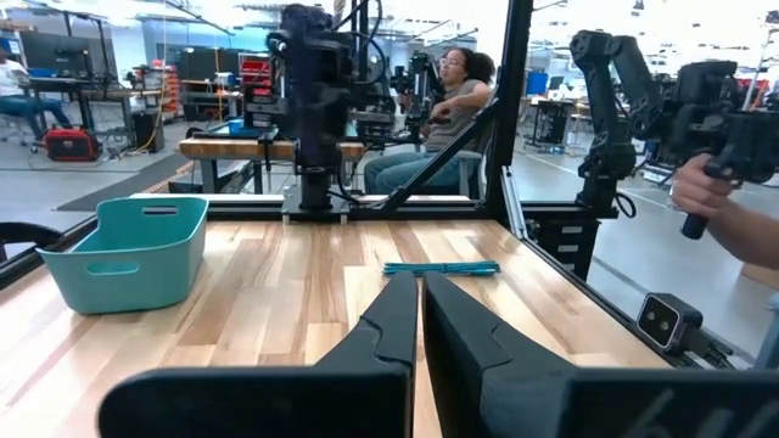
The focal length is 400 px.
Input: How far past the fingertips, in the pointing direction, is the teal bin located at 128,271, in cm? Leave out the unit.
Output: 27.0
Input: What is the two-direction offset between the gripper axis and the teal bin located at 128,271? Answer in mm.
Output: left by 288 and down by 134
